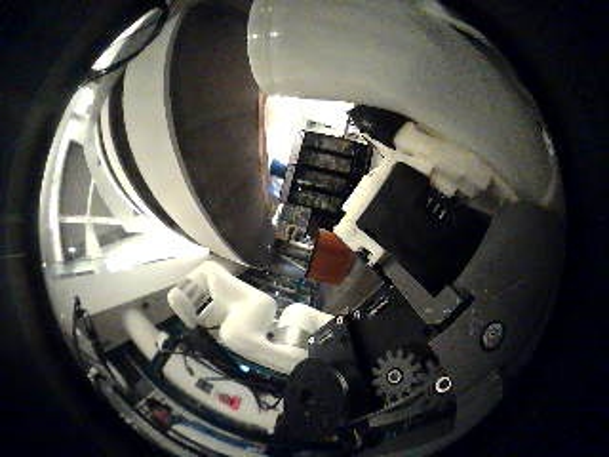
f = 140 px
Query: What depth would a depth sensor at the camera report for point <202, 174>? In cm, please. Roughly is fine. Spell it out.
Result: One hundred fifty centimetres.
Query: If I'm looking through this camera, how far away is point <206, 284>? In cm, please. Roughly is fine. Spell it out.
Result: Thirty-two centimetres.
Query: How much further from the camera does point <181, 197> appear to be than point <214, 103>? In cm, please. Roughly is fine. Spell it out.
Result: Thirty-six centimetres.
Query: How far away does point <290, 343> sit from the point where this was shot? In cm, please. Roughly is fine. Spell it out.
Result: Twenty-three centimetres.
Query: What's the distance from my viewpoint to point <240, 227>? In cm, please. Roughly is fine. Spell it out.
Result: Two hundred ninety-two centimetres.
Query: Depth estimate for point <229, 246>, please. In cm, please. Roughly is fine. Spell it out.
Result: Two hundred sixty-nine centimetres.
Query: What's the straight distance from point <229, 246> over to point <290, 343>? In cm, please. Roughly is fine. Spell it out.
Result: Two hundred eighty-six centimetres.
